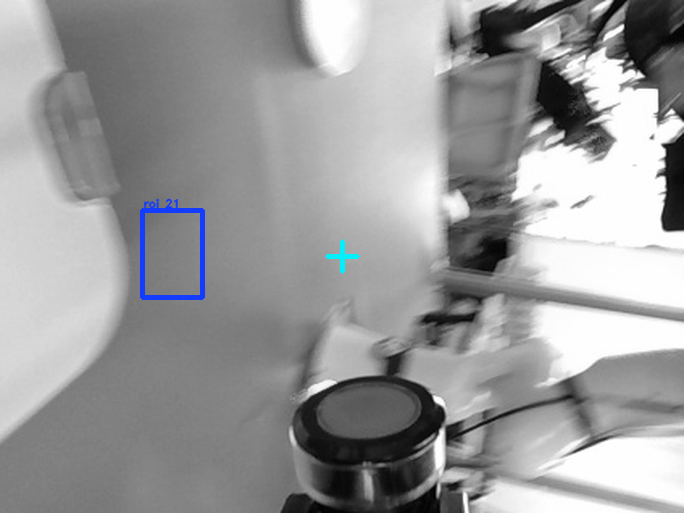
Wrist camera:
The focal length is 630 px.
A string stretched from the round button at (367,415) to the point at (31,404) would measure 24.3 cm.
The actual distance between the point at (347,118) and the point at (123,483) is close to 63.2 cm.
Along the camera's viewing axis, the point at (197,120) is 67.9 cm out.
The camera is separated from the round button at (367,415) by 14.8 cm.
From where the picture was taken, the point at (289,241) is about 89.4 cm away.
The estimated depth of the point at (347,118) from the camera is 102.3 cm.
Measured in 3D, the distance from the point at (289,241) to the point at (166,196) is 26.7 cm.
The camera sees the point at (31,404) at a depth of 32.7 cm.
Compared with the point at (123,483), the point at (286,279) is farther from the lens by 26.1 cm.
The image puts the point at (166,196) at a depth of 65.0 cm.
